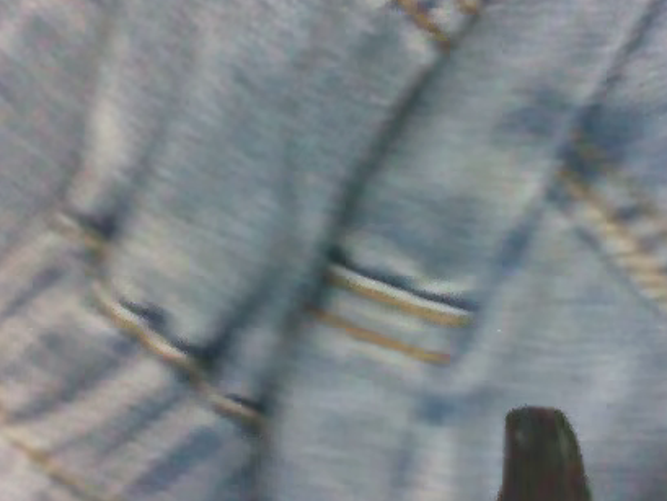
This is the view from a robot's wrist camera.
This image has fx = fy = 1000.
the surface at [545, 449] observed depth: 4.4 in
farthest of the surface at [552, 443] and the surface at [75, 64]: The surface at [75, 64]
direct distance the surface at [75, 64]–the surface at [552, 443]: 5.3 in
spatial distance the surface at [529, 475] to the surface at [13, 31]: 5.7 in
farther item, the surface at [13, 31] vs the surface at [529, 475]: The surface at [13, 31]
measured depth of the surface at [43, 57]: 8.1 in
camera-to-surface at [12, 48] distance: 8.0 in
